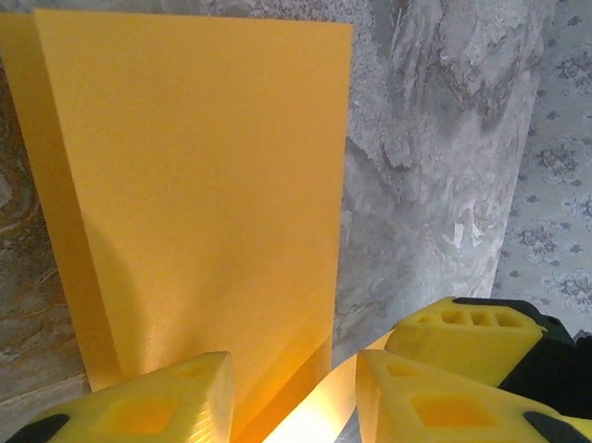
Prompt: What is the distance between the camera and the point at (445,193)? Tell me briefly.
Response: Roughly 28.3cm from the viewpoint.

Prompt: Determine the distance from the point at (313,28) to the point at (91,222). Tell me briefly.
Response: 8.3cm or so.

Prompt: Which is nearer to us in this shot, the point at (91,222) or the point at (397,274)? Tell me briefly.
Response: The point at (91,222), it seems.

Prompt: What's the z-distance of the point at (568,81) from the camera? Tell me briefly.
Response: The point at (568,81) sits about 52.5cm away.

